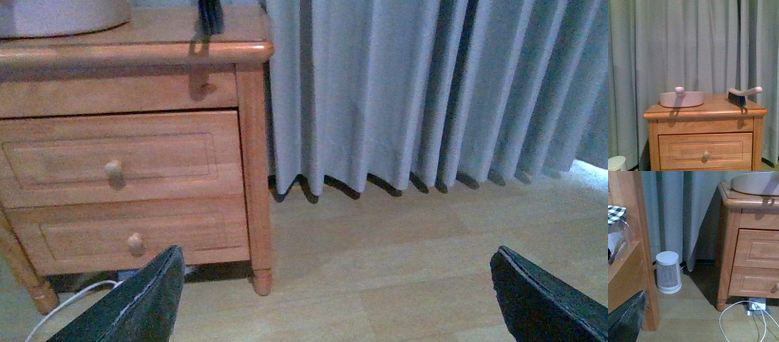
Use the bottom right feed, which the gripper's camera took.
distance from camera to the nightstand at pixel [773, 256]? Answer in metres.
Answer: 0.584 metres
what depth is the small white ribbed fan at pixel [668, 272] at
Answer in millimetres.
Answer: 812 millimetres
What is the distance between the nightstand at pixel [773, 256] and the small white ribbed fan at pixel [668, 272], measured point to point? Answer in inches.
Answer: 18.5 inches
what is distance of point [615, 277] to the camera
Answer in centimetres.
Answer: 32.7 centimetres
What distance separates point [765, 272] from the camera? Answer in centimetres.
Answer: 62.4 centimetres
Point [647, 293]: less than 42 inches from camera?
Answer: yes
